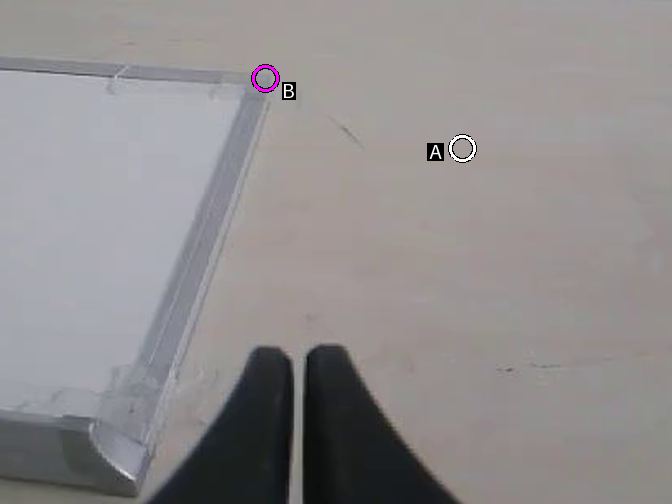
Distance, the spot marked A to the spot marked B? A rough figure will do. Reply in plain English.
The distance is about 14 centimetres.
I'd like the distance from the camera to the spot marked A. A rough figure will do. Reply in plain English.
Approximately 47 centimetres.
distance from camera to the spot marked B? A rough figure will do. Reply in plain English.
Estimated at 53 centimetres.
